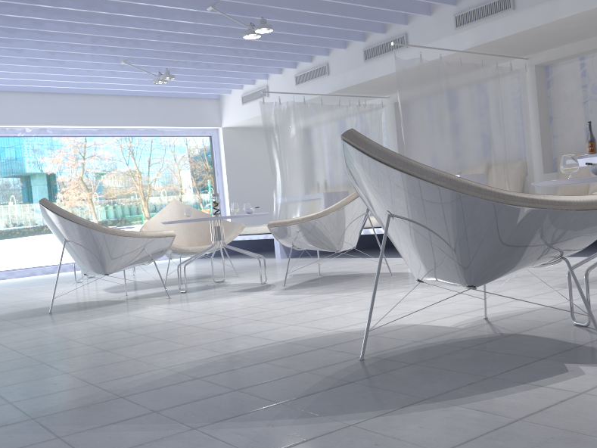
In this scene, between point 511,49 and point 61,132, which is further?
point 61,132

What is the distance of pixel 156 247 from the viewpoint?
4.59m

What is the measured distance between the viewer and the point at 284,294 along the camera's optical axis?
4.25 metres

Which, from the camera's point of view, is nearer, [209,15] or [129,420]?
[129,420]

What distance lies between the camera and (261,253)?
31.8 ft

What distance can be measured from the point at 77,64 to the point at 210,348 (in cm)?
629

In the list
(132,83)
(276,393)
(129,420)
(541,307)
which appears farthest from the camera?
(132,83)

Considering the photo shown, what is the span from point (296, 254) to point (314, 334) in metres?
5.24

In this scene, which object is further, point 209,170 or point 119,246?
point 209,170

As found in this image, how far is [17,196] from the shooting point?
10.6m

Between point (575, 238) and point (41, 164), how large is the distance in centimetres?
1016

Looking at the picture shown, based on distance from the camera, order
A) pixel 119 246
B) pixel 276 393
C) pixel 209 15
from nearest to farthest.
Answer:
pixel 276 393
pixel 119 246
pixel 209 15

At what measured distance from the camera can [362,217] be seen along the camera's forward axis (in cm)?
479

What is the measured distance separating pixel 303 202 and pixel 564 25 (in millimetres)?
3505

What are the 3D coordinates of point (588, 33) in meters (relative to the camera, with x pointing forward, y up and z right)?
(6.45, 1.85, 2.82)

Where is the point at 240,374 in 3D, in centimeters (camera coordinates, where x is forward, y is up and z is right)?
(216, -48, -18)

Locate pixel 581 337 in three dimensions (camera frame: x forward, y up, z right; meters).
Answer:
(2.20, -0.38, 0.94)

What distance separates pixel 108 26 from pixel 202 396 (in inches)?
225

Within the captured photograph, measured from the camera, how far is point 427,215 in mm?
2069

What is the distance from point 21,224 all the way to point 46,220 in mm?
6605

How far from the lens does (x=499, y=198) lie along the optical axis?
1.90 meters

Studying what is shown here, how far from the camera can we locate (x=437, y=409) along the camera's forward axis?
1588mm

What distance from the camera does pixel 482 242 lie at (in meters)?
2.00
